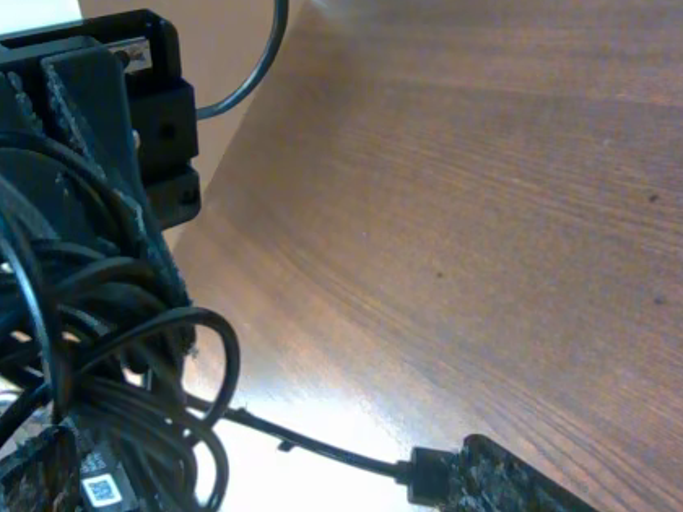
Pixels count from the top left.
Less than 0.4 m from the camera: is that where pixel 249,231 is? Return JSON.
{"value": false}
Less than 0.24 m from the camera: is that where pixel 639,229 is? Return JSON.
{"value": false}
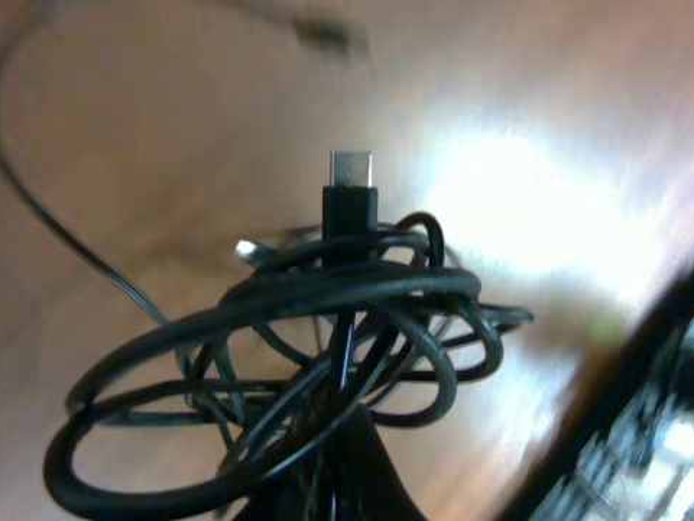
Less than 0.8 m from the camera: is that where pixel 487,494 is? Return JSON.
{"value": true}
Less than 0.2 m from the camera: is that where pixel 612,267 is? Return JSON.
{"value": false}
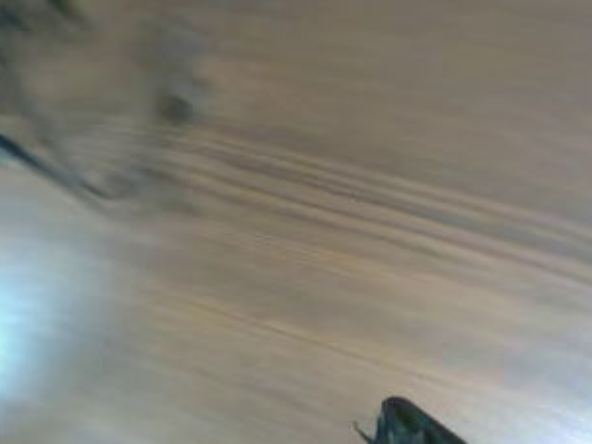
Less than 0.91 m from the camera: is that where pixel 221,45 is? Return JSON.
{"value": true}
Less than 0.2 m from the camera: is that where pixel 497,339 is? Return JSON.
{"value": false}
